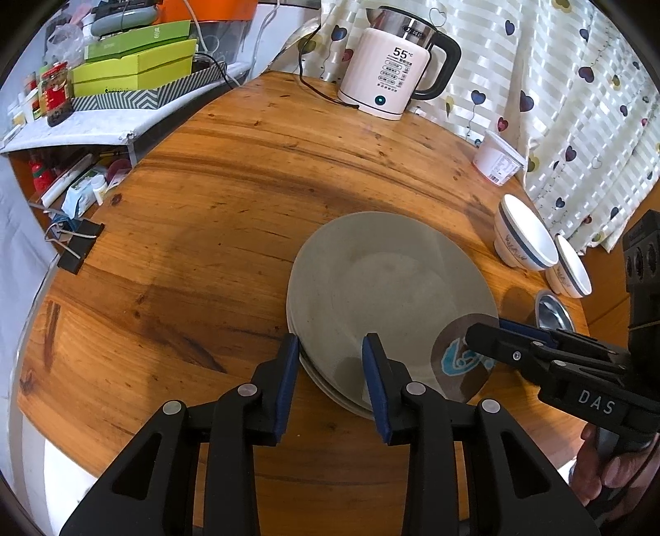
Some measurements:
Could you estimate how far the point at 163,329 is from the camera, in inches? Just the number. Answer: 5.2
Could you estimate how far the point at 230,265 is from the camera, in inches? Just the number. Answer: 6.7
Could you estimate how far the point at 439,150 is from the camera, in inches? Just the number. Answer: 16.5
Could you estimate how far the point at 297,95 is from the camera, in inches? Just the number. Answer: 15.1
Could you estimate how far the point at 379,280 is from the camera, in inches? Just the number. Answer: 6.5
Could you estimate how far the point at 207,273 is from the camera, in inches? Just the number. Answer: 6.4
